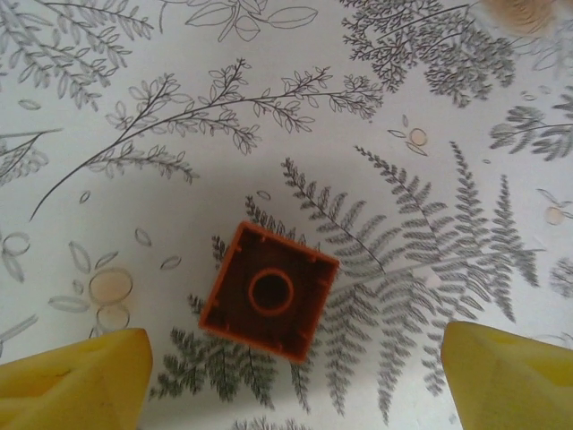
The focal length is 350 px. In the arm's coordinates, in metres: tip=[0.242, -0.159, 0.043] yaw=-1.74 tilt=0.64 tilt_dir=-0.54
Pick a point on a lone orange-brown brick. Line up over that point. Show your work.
Lone orange-brown brick: pixel (269, 291)
Going straight down, the gripper lands at: (288, 337)
Offset right in the picture ≈ -0.004 m
Offset up in the picture ≈ 0.012 m
Picture right, in the arm's axes = (cos(yaw), sin(yaw)) = (cos(-1.74), sin(-1.74)) = (-0.168, -0.986)
Picture up, in the arm's axes = (-sin(yaw), cos(yaw)) = (0.986, -0.168)
Move = offset right * picture right + offset up * picture up = -0.004 * (-0.168, -0.986) + 0.012 * (0.986, -0.168) = (0.013, 0.002) m
New position = tip + move = (0.242, -0.159) + (0.013, 0.002) = (0.255, -0.157) m
Distance to move = sqrt(0.013^2 + 0.002^2) = 0.013 m
Lined up before moving (within 0.02 m)? 0.013 < 0.02, so yes
